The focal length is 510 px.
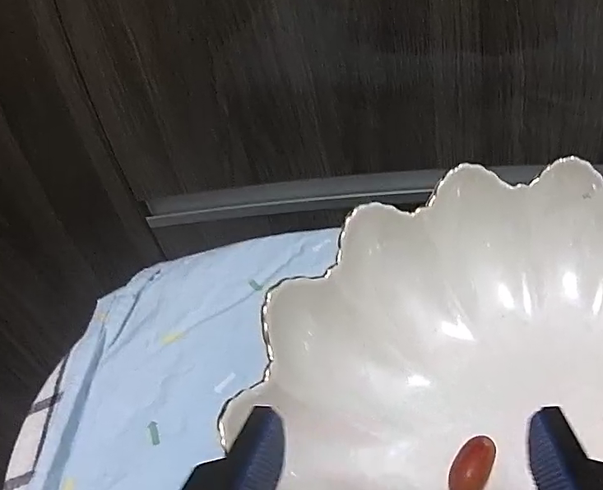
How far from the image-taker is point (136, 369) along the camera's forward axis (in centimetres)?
29.7

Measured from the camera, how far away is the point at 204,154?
0.482 m

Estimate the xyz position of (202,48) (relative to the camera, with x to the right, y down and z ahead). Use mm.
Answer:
(-89, -167, 405)

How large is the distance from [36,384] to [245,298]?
704 mm

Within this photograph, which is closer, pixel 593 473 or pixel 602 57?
pixel 593 473

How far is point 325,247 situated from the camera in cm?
34.3

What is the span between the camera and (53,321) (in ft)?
2.350

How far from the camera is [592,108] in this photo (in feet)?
1.270

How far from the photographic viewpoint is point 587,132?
0.404 metres

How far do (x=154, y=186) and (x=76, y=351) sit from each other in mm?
236

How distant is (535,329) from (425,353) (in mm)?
64

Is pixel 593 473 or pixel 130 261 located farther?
pixel 130 261

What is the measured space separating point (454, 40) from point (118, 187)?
363 mm

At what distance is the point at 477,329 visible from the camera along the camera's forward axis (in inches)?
10.12

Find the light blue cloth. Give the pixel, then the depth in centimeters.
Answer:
(149,387), 28.6 centimeters

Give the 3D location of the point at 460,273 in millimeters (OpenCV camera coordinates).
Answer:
(84, 15, 260)

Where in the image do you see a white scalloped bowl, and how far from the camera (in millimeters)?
(577, 305), 248 millimeters

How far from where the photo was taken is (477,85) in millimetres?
396

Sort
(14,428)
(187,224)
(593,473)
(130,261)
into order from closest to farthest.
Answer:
(593,473) → (187,224) → (130,261) → (14,428)
